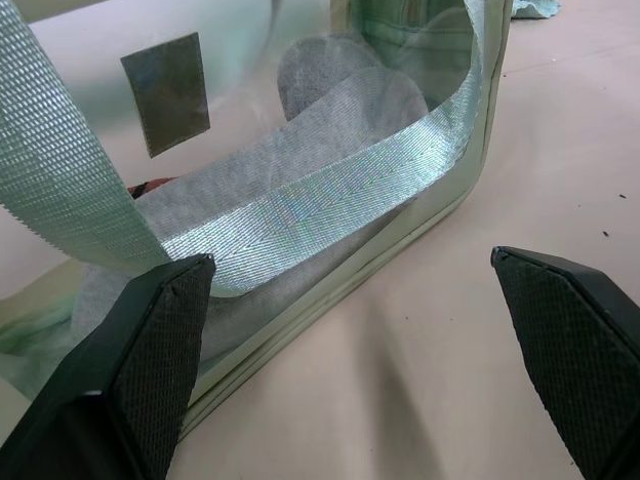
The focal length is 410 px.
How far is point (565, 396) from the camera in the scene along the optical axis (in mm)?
73

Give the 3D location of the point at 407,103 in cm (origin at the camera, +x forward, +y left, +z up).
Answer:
(17.7, -3.8, 6.0)

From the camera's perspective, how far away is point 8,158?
0.241ft

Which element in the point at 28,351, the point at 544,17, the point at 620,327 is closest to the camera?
the point at 620,327

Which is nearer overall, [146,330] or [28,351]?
[146,330]

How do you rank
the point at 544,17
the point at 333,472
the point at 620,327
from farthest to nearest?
the point at 544,17 > the point at 333,472 > the point at 620,327

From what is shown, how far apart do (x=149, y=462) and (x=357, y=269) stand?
0.12 meters

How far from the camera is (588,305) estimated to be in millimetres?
68

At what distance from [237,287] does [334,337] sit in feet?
0.18

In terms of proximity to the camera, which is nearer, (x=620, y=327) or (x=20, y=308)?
(x=620, y=327)

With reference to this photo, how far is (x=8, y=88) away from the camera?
69 mm

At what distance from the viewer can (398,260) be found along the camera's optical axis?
18.7 cm

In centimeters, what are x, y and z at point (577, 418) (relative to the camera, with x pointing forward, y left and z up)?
(7.0, -4.5, -3.1)

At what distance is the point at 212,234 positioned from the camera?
11.7 centimetres

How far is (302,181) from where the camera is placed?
130mm

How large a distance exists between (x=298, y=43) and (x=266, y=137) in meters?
0.06

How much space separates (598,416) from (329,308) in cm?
11.1

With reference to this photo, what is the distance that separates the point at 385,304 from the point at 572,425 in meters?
0.10

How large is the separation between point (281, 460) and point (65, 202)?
0.320 ft

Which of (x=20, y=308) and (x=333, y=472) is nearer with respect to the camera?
(x=333, y=472)

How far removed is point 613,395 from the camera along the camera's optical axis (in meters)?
0.06

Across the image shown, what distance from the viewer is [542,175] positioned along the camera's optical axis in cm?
22.8

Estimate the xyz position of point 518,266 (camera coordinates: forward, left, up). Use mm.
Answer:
(90, -44, -6)
